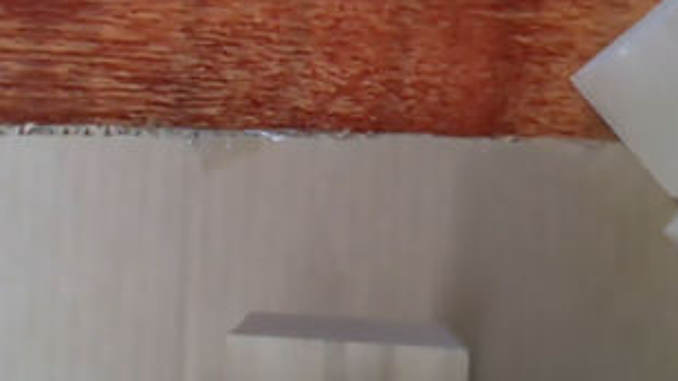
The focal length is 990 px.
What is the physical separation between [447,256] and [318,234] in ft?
0.164

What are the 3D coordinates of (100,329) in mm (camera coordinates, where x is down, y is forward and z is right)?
(52, 380, -90)

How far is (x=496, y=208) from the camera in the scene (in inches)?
14.82

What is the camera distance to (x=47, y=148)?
379 mm

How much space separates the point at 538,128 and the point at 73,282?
0.186 metres

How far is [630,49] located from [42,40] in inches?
8.56

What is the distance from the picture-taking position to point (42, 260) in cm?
38.0

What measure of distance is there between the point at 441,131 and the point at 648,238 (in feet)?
0.287

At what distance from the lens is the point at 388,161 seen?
0.377 meters

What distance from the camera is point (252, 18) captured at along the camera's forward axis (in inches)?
14.93

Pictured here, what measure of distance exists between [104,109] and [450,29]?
0.447 ft

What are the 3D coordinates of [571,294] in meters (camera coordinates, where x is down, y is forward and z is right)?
(0.039, 0.376, 0.088)

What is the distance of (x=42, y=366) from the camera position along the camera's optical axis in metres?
0.381

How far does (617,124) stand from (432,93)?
70 mm

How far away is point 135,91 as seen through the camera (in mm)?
381

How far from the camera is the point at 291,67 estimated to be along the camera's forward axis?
380 millimetres

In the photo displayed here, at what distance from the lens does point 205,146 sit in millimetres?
378

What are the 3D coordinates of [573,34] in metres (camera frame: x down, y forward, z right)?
(-0.060, 0.377, 0.090)
